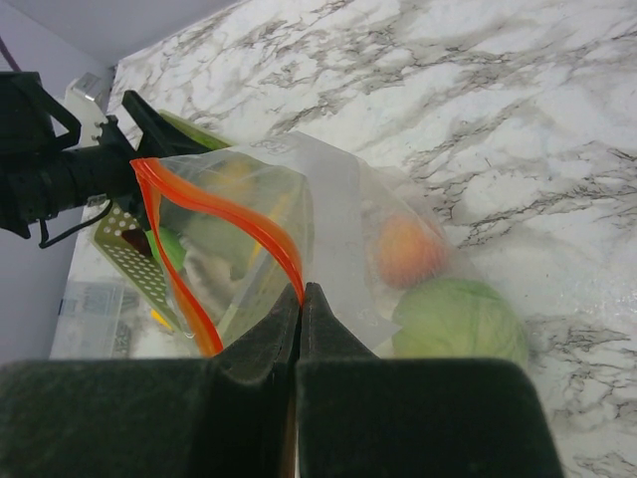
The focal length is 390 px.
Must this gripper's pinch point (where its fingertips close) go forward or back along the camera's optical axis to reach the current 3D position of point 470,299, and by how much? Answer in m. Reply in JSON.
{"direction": "forward", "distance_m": 0.139}

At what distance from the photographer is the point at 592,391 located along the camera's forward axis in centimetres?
29.4

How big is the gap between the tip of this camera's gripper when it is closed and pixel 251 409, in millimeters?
102

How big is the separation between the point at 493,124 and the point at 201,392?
411 mm

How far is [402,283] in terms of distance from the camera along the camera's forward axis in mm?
337

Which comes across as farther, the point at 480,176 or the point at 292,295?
the point at 480,176

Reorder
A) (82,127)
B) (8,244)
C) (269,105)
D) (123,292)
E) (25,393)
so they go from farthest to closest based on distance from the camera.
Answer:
(8,244) > (123,292) > (269,105) > (82,127) > (25,393)

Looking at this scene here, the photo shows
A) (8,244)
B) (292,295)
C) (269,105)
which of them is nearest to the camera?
(292,295)

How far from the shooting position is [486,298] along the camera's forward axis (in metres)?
0.29

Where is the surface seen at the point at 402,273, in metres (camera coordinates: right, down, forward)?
(0.070, 0.028, 0.337)

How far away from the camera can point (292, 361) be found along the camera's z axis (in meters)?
0.08

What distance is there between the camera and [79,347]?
0.62 m

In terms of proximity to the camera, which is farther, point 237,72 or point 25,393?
point 237,72

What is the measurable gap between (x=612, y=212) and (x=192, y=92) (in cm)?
60.3

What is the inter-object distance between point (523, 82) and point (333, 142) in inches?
8.20

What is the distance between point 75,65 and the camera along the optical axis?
2.588ft

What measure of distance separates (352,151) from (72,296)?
20.04 inches

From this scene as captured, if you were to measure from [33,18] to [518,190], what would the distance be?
0.89 meters

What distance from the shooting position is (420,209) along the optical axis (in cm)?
39.8

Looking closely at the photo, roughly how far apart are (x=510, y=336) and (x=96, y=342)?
589 millimetres

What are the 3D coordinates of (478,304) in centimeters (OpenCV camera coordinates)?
(11.5, 4.6, 28.4)

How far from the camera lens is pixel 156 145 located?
0.39m

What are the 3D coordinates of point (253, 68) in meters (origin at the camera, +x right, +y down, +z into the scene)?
(-0.102, -0.259, 0.582)

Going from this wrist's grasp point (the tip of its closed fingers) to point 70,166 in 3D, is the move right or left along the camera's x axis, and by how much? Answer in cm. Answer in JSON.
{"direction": "left", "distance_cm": 22.7}

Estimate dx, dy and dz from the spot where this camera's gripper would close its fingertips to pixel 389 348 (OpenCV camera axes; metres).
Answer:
(0.060, 0.064, 0.155)

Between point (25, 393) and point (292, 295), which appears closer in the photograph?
point (25, 393)

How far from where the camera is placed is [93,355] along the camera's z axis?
59.7 centimetres
